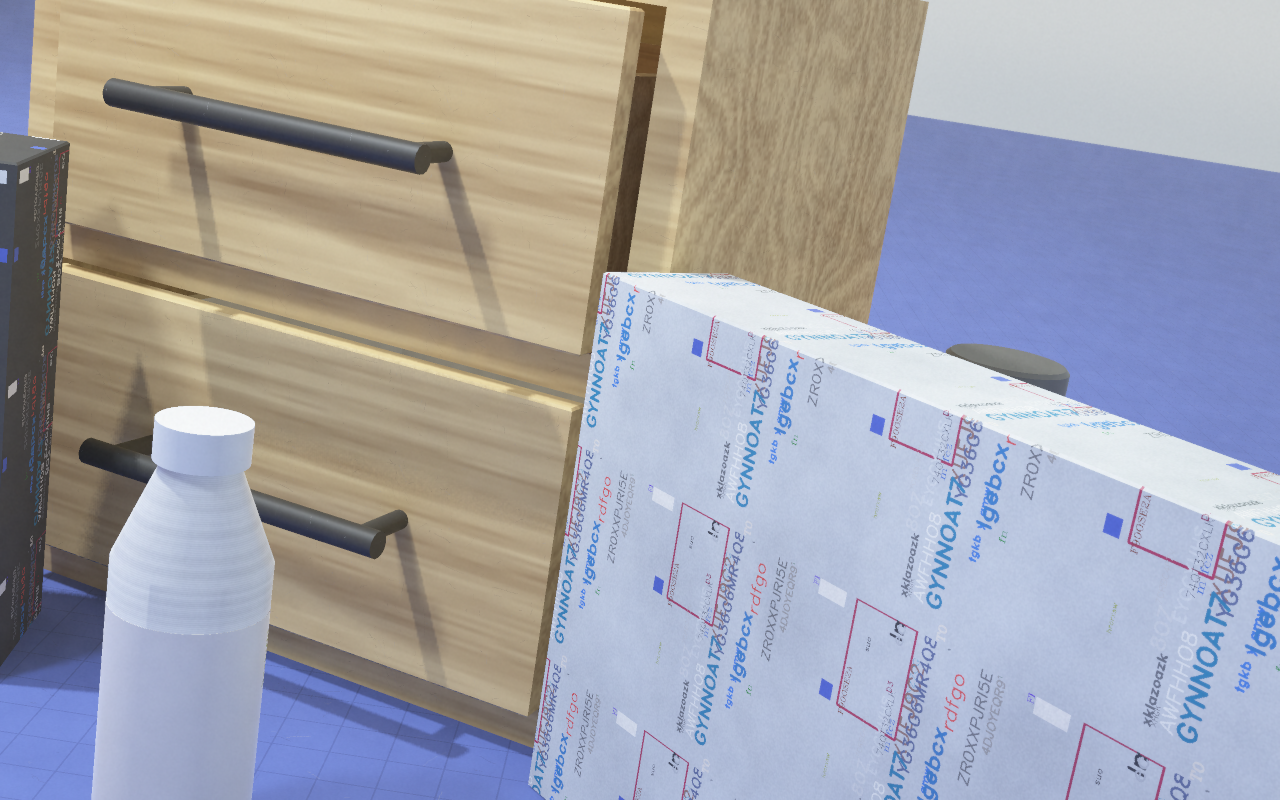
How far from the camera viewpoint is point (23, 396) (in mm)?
629

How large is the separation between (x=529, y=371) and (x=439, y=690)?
141 millimetres

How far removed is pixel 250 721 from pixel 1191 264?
86.82 inches

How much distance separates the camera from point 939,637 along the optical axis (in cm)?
45.2

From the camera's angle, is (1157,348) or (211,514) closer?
(211,514)

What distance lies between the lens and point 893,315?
1.688 metres

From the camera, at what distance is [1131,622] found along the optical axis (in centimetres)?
40.2

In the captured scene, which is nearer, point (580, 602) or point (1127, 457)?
point (1127, 457)

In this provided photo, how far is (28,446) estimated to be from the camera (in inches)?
25.42

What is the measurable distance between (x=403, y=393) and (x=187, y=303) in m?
0.108

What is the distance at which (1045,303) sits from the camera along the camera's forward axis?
6.273 feet

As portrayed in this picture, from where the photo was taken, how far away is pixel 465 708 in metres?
0.660

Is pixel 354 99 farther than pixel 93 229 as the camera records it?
No

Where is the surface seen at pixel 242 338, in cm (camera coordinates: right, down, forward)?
(-16.1, -2.5, 66.0)

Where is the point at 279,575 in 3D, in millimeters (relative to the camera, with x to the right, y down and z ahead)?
(-149, 72, 673)

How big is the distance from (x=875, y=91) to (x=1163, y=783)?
435 mm

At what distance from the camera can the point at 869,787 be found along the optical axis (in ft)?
1.560
